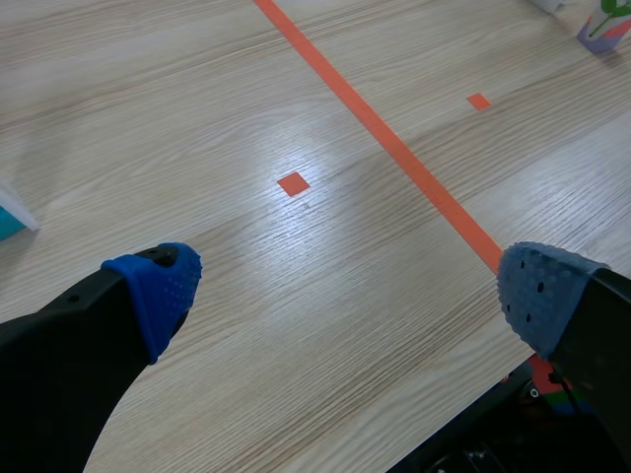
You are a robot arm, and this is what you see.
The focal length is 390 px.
How far back from the lens is point (233, 54)? Tell me briefly.
Somewhere near 0.393m.

What's the distance from my viewpoint to point (588, 152)? Tell me briefly.
0.369m, roughly.

Taking depth into account, what's the distance between point (588, 152) and point (47, 411)? Tell me briefly.
Looks like 0.447m.

